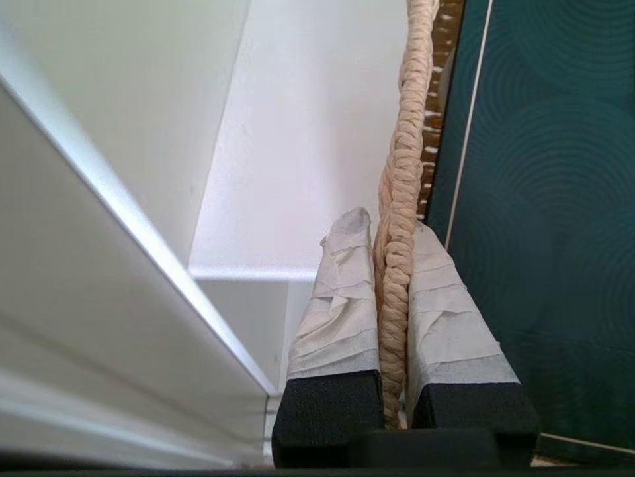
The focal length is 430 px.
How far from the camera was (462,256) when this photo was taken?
17.7cm

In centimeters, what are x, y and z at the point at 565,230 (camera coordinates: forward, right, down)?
(17.8, 10.6, -0.3)

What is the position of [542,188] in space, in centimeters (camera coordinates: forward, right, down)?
(18.1, 9.7, -2.1)

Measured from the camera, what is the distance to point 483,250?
17.8 cm

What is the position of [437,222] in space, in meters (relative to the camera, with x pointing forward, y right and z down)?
(0.181, 0.051, -0.007)

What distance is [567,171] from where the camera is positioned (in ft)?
0.59

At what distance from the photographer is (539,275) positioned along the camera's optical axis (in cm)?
17.8

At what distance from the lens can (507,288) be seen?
0.18 meters

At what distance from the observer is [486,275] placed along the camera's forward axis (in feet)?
0.58

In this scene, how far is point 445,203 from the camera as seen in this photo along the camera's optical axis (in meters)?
0.18

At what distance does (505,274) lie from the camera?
17.7 centimetres

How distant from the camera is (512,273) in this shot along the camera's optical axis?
178 mm
